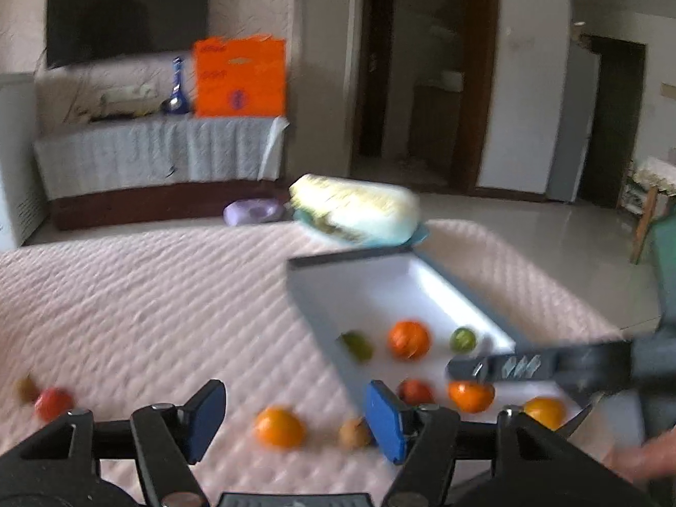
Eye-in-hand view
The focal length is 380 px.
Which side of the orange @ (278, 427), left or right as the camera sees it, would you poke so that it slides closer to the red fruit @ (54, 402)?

Right

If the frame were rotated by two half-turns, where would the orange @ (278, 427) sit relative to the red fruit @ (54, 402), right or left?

Right

